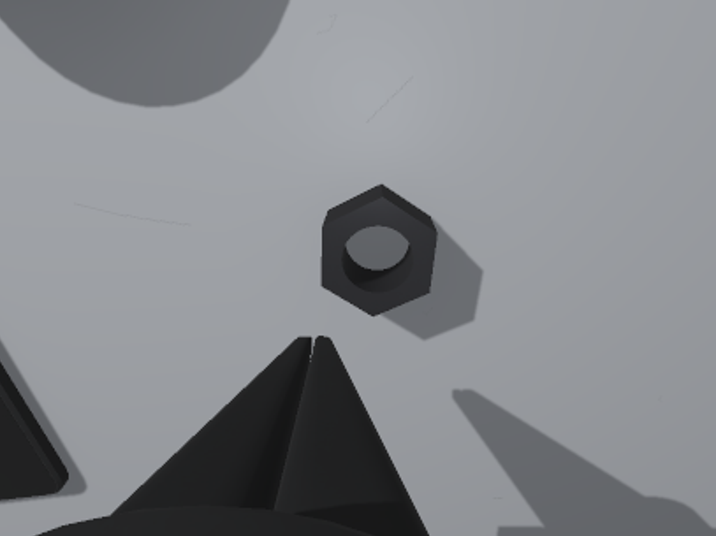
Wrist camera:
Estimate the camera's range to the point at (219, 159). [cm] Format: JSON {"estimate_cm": 15.6}
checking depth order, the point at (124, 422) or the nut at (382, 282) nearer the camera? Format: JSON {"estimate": "nut at (382, 282)"}
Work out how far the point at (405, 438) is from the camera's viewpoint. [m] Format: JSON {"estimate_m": 0.205}
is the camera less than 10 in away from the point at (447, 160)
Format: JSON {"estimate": true}
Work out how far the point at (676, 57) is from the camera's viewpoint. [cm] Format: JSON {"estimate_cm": 13.8}
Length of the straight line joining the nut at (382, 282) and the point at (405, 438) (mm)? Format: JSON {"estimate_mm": 89}
